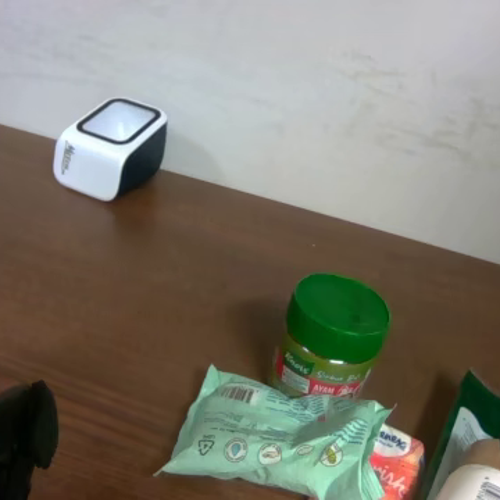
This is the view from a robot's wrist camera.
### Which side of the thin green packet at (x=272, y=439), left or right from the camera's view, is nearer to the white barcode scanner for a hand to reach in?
left

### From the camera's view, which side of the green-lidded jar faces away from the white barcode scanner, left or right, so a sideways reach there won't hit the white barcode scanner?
right

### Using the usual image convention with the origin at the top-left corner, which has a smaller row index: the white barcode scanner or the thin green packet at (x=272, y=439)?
the white barcode scanner

